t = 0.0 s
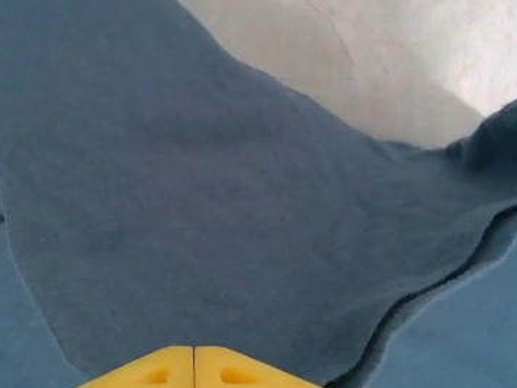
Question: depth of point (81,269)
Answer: 21.2 cm

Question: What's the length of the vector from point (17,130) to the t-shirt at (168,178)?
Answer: 6.2 cm

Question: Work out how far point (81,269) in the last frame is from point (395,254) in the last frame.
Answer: 11.9 cm

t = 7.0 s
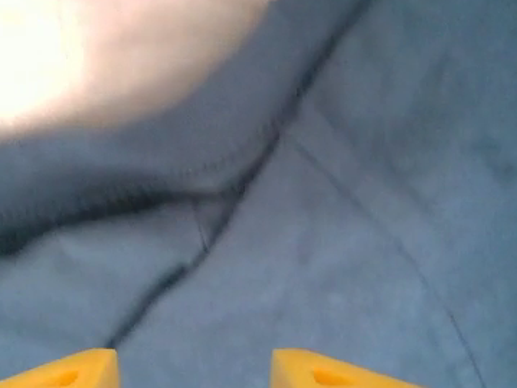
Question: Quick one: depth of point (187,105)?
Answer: 12.8 cm

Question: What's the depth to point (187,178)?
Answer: 13.2 cm

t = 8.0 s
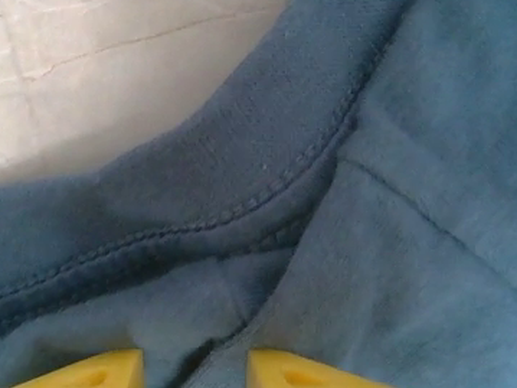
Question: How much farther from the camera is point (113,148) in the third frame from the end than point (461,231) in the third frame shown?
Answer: 12.3 cm

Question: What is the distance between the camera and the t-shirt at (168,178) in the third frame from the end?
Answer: 22.3 cm

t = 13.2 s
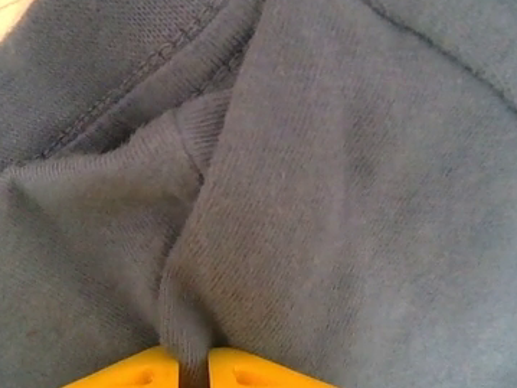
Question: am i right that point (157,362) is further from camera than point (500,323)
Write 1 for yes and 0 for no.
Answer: 0

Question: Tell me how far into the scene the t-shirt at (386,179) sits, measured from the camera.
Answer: 9.2 cm

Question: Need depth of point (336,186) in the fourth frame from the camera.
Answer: 8.9 cm

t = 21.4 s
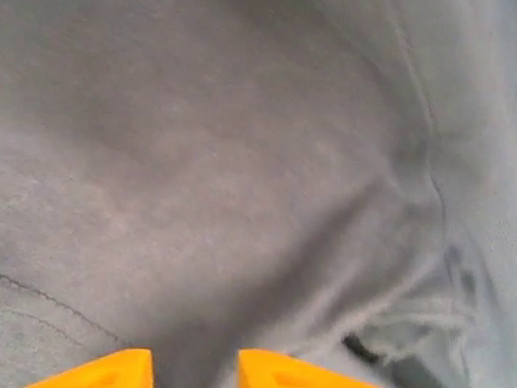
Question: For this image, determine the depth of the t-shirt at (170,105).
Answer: 11.9 cm

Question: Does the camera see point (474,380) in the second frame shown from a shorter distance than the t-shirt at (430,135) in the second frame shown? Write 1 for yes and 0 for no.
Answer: 0

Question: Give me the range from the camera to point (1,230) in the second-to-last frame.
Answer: 8.4 cm

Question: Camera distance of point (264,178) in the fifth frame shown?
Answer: 13.3 cm

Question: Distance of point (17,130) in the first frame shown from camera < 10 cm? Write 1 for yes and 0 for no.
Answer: 0

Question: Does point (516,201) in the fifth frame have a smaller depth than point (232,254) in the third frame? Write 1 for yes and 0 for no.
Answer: 0

